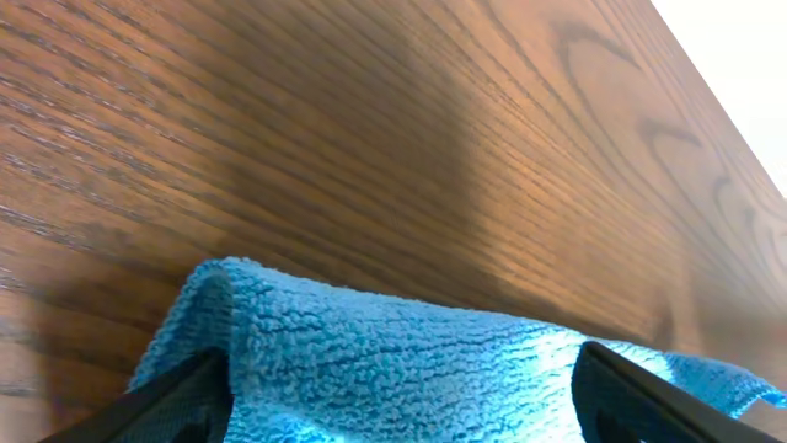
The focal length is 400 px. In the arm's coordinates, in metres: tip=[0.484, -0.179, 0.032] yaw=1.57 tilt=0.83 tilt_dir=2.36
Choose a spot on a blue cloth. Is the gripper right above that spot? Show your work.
Blue cloth: at (362, 367)
Going straight down, the gripper lands at: (392, 364)
Error right in the image: about -0.009 m
Error up in the image: about 0.001 m
Image right, in the arm's axes = (cos(yaw), sin(yaw)) = (cos(1.57), sin(1.57)) = (0.001, 1.000)
Image up, in the arm's axes = (-sin(yaw), cos(yaw)) = (-1.000, 0.001)
Move = error right * image right + error up * image up = -0.009 * (0.001, 1.000) + 0.001 * (-1.000, 0.001) = (-0.001, -0.009) m
Goal = tip + move = (0.484, -0.179) + (-0.001, -0.009) = (0.483, -0.188) m
Length of the move = sqrt((-0.001)^2 + (-0.009)^2) = 0.009 m
Lined up (within 0.02 m)? 0.009 < 0.02, so yes
